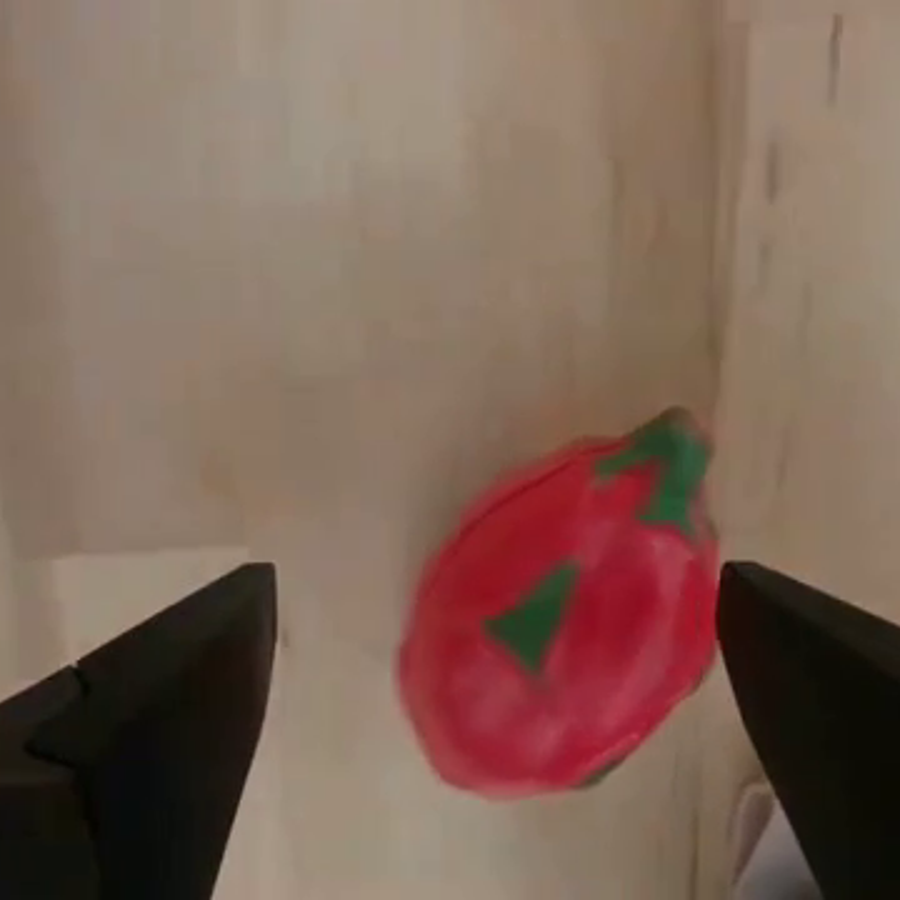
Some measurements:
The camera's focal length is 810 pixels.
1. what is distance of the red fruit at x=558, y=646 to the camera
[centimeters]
12.6 centimeters or so.
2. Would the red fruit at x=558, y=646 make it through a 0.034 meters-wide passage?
no
